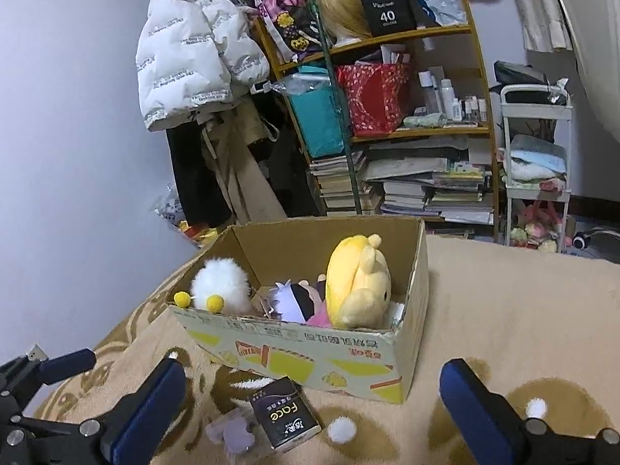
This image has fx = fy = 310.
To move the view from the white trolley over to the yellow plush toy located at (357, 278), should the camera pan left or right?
left
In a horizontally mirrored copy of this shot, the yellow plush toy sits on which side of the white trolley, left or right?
right
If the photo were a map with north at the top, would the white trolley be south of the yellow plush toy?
no
